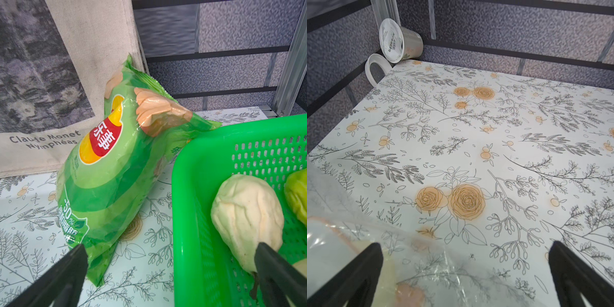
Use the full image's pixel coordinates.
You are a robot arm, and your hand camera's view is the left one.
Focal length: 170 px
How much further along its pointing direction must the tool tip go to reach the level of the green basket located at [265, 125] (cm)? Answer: approximately 10.5 cm
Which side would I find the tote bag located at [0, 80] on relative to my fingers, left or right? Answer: left
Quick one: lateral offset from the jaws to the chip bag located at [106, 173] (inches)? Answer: left: 2.2 in
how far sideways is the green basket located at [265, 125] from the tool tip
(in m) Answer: right: 0.096 m
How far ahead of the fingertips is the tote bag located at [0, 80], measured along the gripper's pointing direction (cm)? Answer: approximately 15.4 cm
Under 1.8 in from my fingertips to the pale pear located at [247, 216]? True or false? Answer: false
